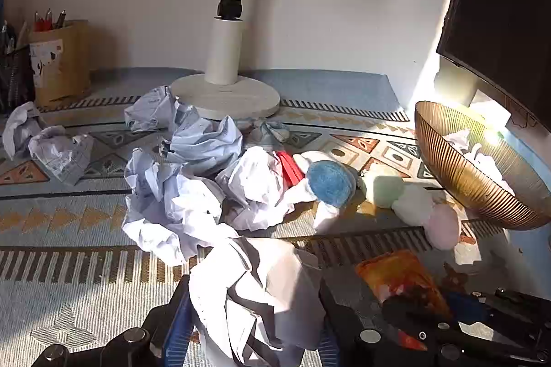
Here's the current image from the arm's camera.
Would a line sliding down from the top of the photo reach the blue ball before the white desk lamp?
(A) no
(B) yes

A

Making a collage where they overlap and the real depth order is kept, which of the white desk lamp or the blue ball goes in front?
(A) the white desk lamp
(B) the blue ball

B

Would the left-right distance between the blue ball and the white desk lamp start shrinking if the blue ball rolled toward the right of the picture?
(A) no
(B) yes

A

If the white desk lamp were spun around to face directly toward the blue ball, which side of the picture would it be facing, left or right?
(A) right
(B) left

A

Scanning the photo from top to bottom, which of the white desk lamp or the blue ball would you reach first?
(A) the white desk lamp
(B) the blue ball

A

